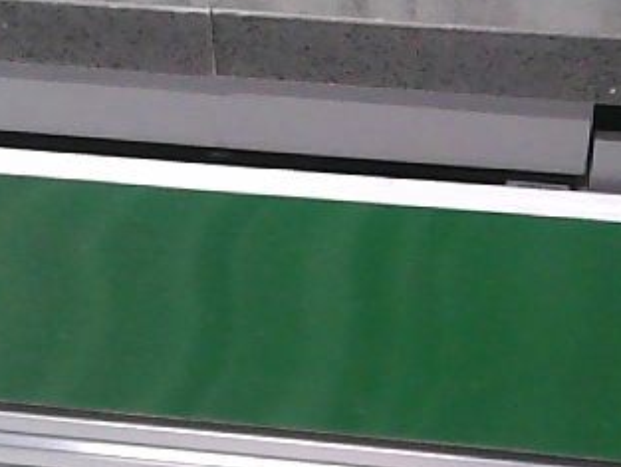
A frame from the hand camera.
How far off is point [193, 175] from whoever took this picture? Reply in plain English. Roughly 612 millimetres.
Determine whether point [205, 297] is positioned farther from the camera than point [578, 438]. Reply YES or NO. YES
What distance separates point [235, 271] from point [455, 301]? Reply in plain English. Best guess: 82 millimetres.
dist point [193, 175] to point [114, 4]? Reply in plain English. Roughly 106 millimetres.
